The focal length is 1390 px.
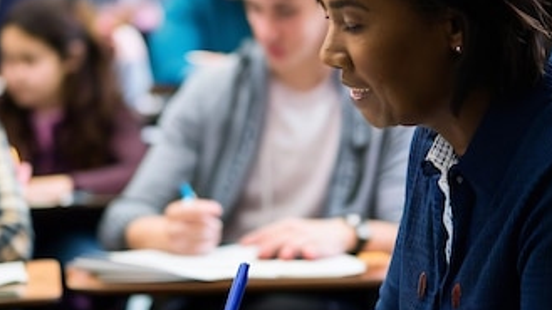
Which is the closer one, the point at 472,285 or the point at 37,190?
the point at 472,285

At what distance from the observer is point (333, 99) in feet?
10.9

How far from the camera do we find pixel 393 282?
167 cm

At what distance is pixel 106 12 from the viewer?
631cm

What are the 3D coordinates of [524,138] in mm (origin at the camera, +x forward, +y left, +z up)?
(1342, -238, 16)

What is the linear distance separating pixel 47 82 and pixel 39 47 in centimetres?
13

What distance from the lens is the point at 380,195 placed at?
3.21 metres

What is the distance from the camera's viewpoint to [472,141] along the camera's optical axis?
1.39 meters

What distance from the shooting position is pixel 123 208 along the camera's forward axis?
322 centimetres

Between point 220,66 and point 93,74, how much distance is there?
98 cm

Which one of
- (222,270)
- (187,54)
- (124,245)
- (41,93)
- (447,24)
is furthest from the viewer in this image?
(187,54)

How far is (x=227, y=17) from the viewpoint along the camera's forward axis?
18.4ft

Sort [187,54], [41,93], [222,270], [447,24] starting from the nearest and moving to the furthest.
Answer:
1. [447,24]
2. [222,270]
3. [41,93]
4. [187,54]

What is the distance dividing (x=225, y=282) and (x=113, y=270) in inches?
8.6

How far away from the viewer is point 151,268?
2.61m

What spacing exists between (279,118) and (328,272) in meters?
0.74

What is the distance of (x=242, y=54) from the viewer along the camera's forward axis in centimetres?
337

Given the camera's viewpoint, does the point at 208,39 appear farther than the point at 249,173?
Yes

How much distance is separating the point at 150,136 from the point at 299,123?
119 centimetres

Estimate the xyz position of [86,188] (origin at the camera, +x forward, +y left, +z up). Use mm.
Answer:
(3934, 539, -95)

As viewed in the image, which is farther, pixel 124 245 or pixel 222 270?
pixel 124 245

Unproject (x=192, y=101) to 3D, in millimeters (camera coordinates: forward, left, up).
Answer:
(3331, 201, 129)

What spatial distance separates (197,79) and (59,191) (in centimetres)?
62
